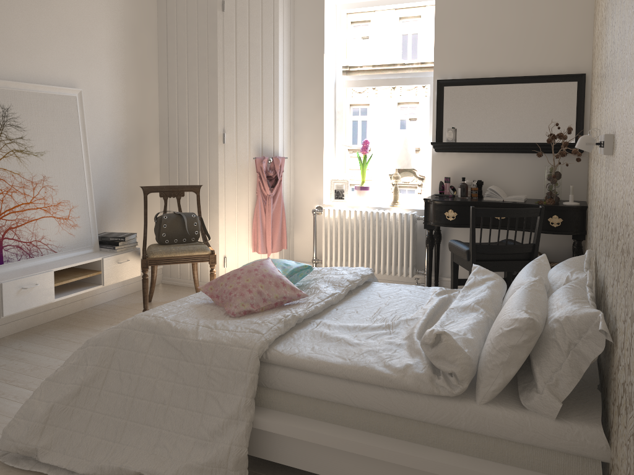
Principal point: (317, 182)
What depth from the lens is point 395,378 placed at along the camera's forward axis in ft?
5.81

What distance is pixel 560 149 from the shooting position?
13.0 feet

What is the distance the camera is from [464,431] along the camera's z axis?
1699 mm

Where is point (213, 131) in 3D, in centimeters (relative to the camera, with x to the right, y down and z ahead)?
(-84, -42, 446)

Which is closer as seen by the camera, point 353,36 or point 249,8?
point 249,8

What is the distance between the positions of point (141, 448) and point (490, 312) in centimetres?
144

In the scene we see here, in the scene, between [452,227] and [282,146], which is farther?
[282,146]

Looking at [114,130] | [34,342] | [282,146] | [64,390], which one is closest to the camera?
[64,390]

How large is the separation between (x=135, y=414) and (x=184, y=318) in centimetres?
39

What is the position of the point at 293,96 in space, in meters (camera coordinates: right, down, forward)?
(-0.21, -0.76, 4.85)

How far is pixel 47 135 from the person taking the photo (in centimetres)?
362

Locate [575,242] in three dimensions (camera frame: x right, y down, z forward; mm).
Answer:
(1754, 409, 3707)

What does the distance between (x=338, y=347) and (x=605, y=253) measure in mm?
1039

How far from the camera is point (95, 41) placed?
4.03m

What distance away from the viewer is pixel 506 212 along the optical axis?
325 centimetres

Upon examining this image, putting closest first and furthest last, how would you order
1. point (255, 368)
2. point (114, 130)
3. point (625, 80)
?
point (625, 80) < point (255, 368) < point (114, 130)

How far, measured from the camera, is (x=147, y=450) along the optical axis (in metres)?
1.95

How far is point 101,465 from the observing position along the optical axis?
1944mm

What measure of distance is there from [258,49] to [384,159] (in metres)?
1.38

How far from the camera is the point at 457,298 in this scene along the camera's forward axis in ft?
8.07

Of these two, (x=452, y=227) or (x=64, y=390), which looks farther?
(x=452, y=227)

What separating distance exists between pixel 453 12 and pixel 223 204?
238 centimetres

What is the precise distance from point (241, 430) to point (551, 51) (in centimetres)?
341
